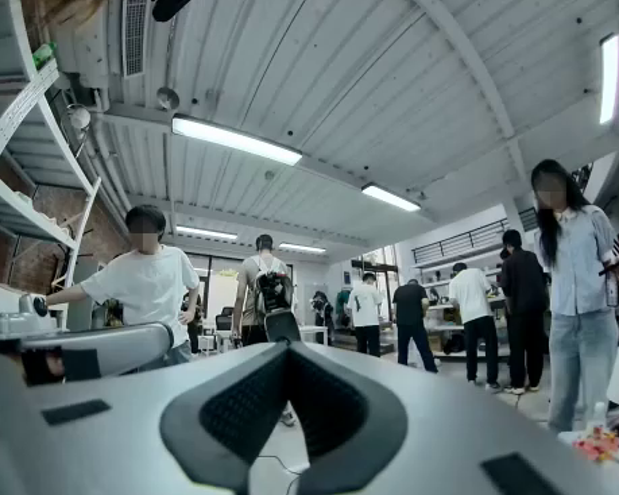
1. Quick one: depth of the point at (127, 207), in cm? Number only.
245.1
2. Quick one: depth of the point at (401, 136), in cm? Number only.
215.6
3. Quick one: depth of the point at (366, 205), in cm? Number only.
376.3
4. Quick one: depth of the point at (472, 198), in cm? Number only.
352.7
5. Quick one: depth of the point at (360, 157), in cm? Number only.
249.3
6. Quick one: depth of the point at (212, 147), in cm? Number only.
212.5
